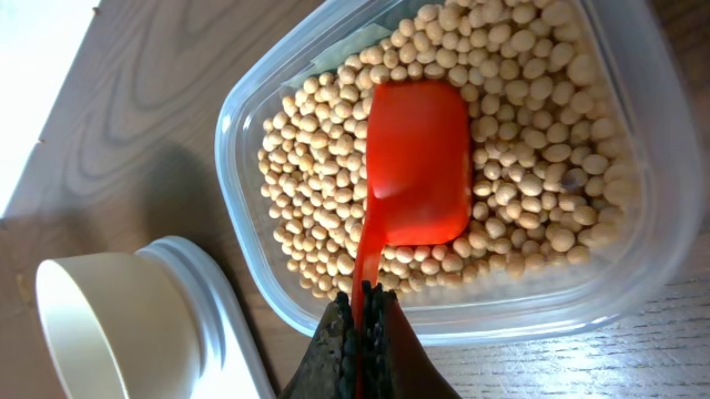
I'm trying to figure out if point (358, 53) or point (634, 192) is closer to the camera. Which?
point (634, 192)
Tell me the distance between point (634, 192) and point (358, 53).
9.7 cm
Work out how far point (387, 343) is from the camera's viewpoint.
6.7 cm
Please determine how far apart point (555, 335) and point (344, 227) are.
8.2 cm
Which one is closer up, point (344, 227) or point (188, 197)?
point (344, 227)
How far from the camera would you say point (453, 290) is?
12.7 cm
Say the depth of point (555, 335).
10.1 cm
